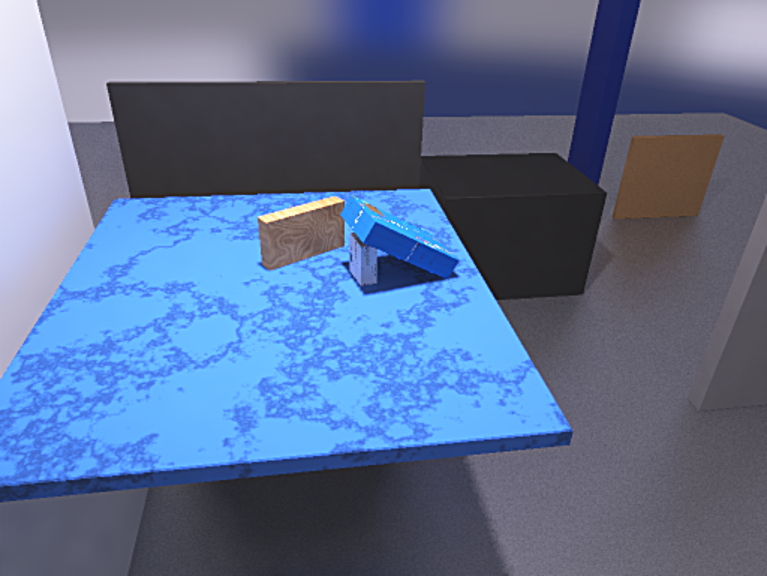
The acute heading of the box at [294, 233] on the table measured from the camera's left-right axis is 39 degrees.
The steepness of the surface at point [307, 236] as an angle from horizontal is 90 degrees.
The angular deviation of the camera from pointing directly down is 59 degrees.
